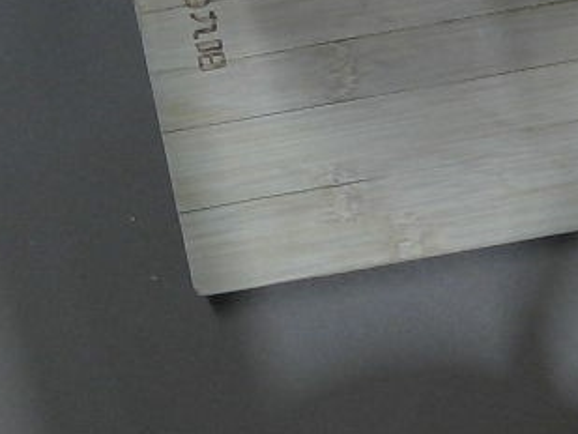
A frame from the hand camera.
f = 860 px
Prompt: How far off is the spot at pixel x=154, y=414 from whoever took this picture? [m] A rough figure will do. Leave out the unit.
Response: 0.37

Prompt: What is the distance between the camera and the spot at pixel x=333, y=337? [m] A rough figure will do. Leave out the unit.
Response: 0.35

Prompt: Estimate the distance between the camera and the spot at pixel x=30, y=245. [m] A rough figure will do. Leave out the unit.
Response: 0.36

Prompt: At what distance from the camera does the spot at pixel x=234, y=216 appear? [m] A rough figure will do. Leave out the unit.
Response: 0.33

Prompt: Work out how far the spot at pixel x=156, y=221 is from the spot at pixel x=30, y=245. [m] A rough figure will do. Leave out the unit.
Response: 0.05

Prompt: Along the viewing direction, how far away is the spot at pixel x=504, y=135? [m] A rough figure will do. Leave out the unit.
Response: 0.32

Prompt: depth of the spot at pixel x=425, y=326
[m] A rough figure will do. Leave out the unit.
Response: 0.35

Prompt: Depth to the spot at pixel x=156, y=221, please. [m] A rough figure will do. Leave out the unit.
Response: 0.35

